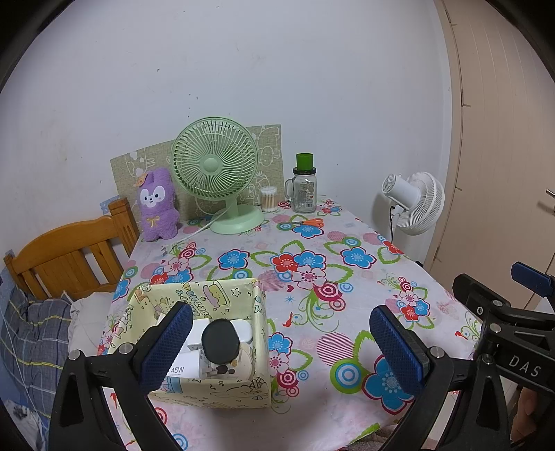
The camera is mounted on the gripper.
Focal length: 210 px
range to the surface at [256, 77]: 538 mm
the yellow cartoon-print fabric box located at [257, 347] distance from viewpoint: 200 mm
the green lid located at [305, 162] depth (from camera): 606 mm
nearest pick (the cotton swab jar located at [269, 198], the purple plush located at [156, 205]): The purple plush
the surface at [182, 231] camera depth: 639 mm
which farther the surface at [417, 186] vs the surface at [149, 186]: The surface at [417, 186]
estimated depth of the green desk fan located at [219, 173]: 470 mm
